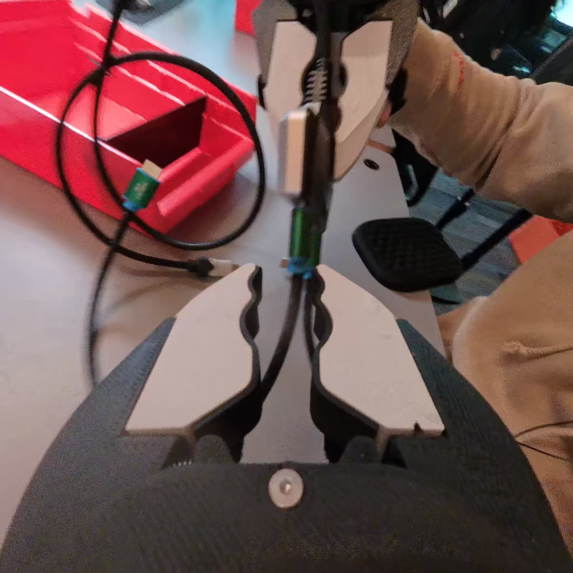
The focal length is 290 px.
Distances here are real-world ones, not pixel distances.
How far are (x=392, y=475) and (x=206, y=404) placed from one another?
41 millimetres

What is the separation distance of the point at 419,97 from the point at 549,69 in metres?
0.61

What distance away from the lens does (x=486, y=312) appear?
0.34 m

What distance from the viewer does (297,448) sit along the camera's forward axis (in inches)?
9.91

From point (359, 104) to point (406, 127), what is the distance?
0.20 m

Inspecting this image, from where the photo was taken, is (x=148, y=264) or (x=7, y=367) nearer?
(x=7, y=367)

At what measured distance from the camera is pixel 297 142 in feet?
0.42

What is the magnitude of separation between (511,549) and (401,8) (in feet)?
0.78

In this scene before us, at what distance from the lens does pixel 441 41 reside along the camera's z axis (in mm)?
270

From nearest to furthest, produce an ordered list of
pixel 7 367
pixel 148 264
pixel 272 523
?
pixel 272 523 < pixel 7 367 < pixel 148 264

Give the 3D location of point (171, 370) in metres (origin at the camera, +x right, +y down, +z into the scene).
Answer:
(-0.030, 0.022, 0.076)

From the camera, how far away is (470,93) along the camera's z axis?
0.30 m

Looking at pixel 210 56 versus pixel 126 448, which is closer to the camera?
pixel 126 448

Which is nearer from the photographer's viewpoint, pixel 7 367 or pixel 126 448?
pixel 126 448

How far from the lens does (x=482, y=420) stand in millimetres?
64

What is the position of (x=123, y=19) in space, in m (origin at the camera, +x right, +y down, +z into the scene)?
(-0.326, -0.534, 0.593)

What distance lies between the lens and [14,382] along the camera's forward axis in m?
0.22

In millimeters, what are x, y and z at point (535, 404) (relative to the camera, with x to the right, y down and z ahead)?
(236, 113, 274)

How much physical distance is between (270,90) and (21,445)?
11.30 inches

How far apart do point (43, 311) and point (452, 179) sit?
112.80 inches

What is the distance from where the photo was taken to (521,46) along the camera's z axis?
81.3 cm

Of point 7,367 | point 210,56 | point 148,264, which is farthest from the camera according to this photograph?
point 210,56

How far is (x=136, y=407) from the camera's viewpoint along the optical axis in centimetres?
6.6
